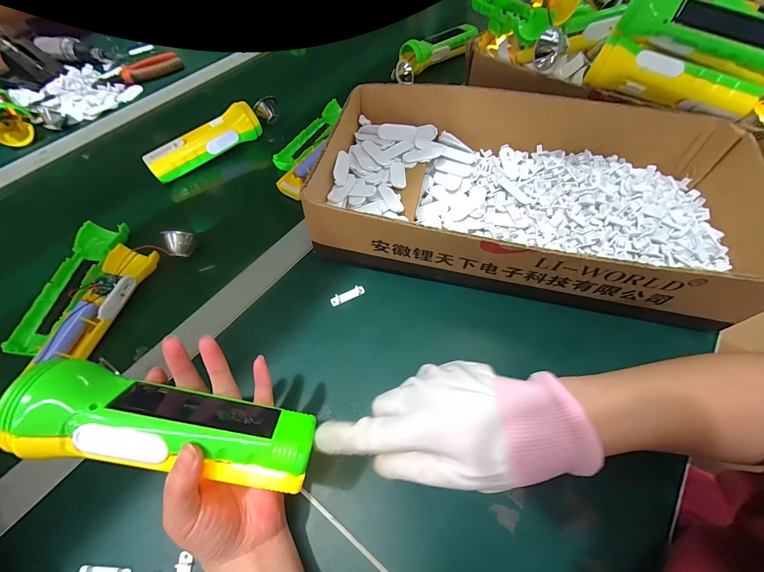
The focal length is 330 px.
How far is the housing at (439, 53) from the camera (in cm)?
59.9
